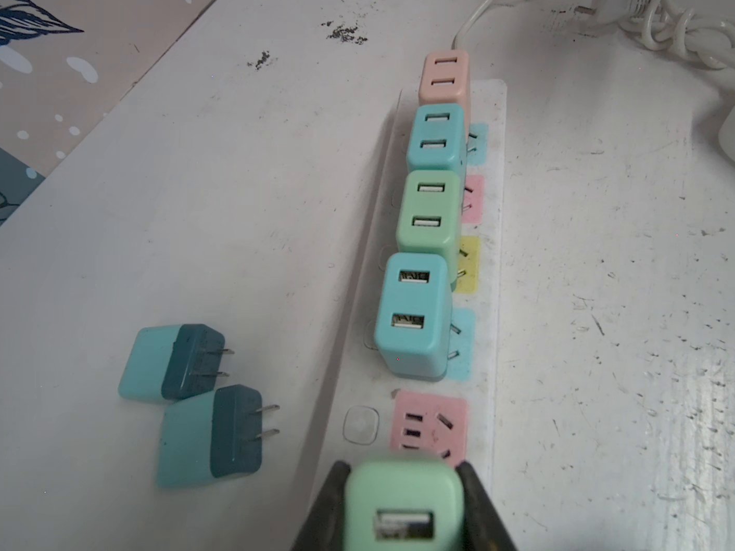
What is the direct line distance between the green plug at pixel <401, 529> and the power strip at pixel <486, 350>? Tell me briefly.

I get 10.7 centimetres.

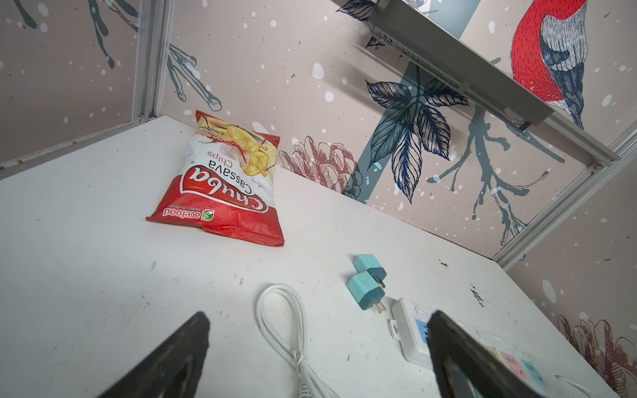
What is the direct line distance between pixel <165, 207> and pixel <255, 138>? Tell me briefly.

I get 22.8 centimetres.

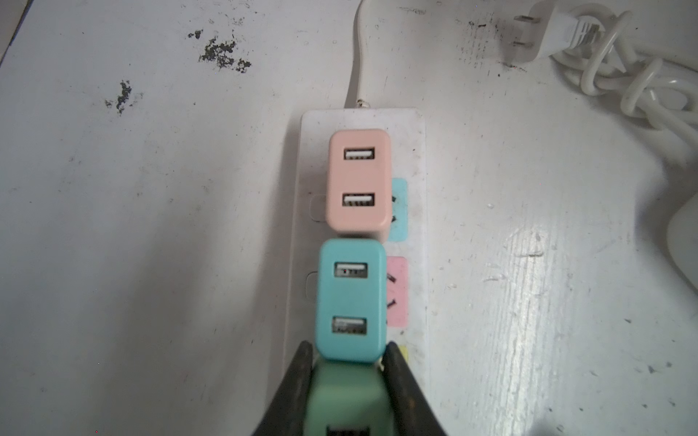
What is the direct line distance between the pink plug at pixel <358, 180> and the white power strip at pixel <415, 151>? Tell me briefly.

I get 6.3 centimetres.

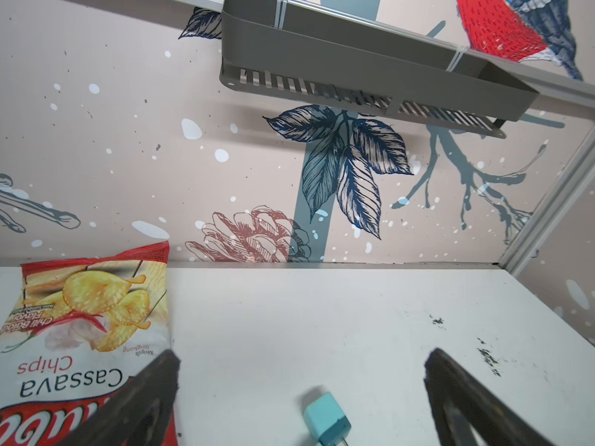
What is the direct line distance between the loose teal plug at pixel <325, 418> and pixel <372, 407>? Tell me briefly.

I get 8.4 centimetres.

